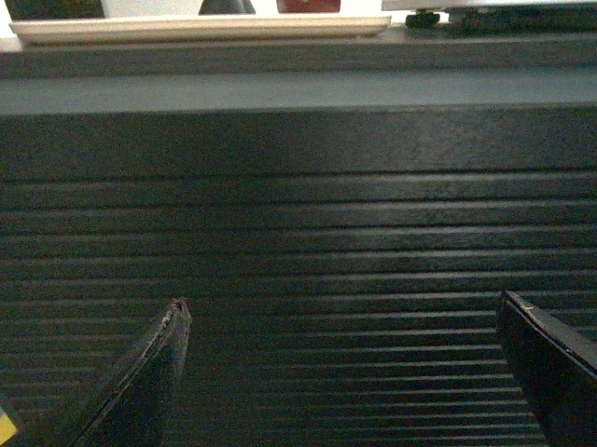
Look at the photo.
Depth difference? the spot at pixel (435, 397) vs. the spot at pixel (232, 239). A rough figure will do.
I'd say 9 cm.
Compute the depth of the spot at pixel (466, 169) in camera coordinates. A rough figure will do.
Estimated at 27 cm.
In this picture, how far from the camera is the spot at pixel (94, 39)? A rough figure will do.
Roughly 25 cm.
